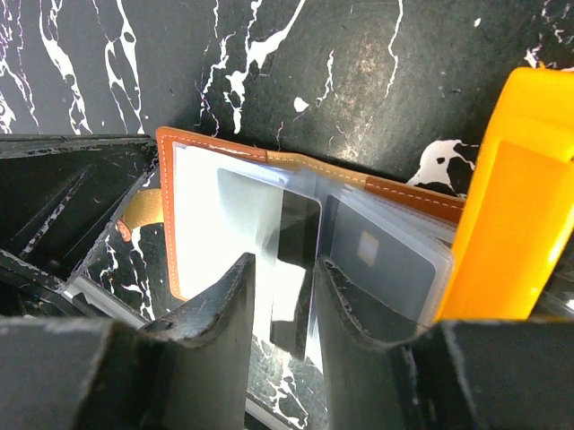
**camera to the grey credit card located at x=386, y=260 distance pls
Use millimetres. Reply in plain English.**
Along the camera's viewing axis, the grey credit card located at x=386, y=260 is 118 millimetres out.

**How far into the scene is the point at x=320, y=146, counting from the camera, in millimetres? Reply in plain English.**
The point at x=320, y=146 has a depth from the camera of 141 millimetres.

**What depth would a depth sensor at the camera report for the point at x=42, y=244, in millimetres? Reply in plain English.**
The image puts the point at x=42, y=244 at a depth of 146 millimetres.

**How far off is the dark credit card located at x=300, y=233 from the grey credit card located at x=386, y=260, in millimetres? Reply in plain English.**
A string stretched from the grey credit card located at x=386, y=260 to the dark credit card located at x=300, y=233 would measure 37 millimetres.

